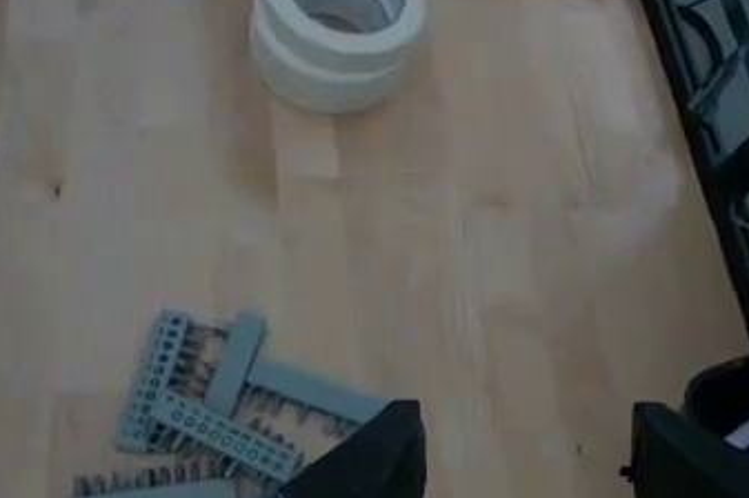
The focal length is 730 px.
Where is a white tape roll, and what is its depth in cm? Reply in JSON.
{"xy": [332, 78], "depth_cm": 49.2}
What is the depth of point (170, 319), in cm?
42.7
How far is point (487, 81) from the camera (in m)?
0.583
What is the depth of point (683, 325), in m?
0.538
